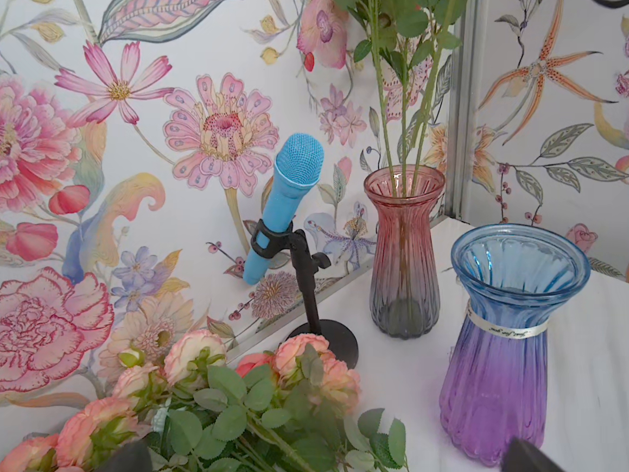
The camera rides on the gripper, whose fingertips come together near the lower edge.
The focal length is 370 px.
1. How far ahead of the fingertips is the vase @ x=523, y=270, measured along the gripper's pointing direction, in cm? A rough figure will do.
about 22 centimeters
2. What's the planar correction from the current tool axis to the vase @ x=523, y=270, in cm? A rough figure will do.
right: 17 centimeters, down: 7 centimeters
